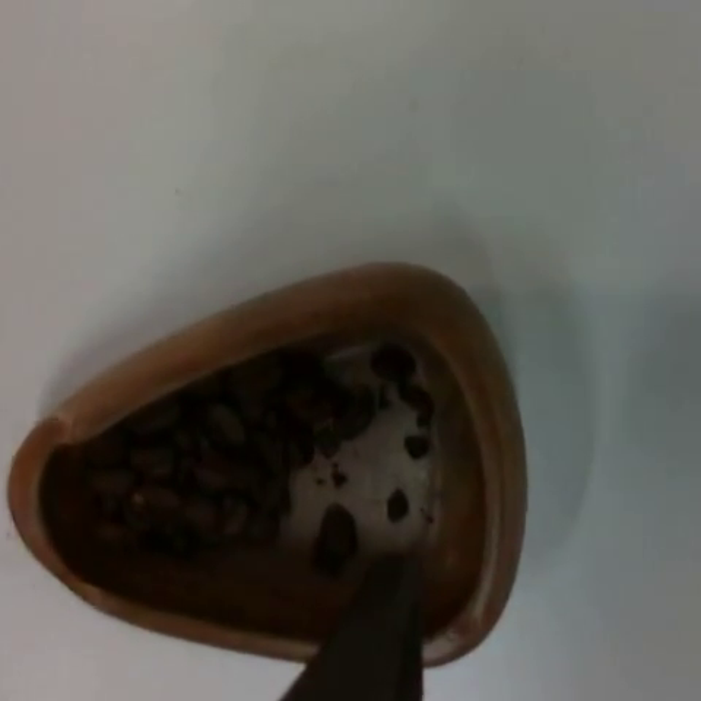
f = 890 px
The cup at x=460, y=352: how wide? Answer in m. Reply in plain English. About 0.096 metres, judging by the image.
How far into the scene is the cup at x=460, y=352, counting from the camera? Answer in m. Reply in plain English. It's about 0.162 metres away.
